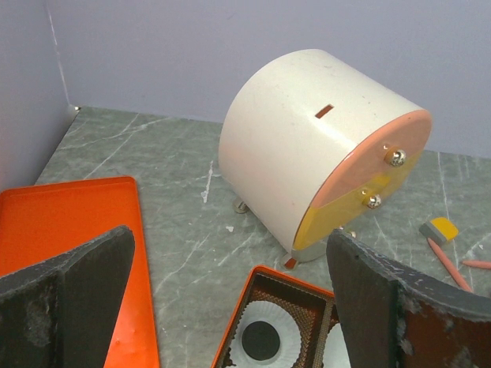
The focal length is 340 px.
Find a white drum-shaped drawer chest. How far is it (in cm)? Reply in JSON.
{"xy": [312, 150], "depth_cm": 35.7}
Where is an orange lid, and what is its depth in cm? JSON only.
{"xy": [59, 230], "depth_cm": 49.9}
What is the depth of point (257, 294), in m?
0.461
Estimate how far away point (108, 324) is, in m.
0.122
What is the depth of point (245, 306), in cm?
43.3
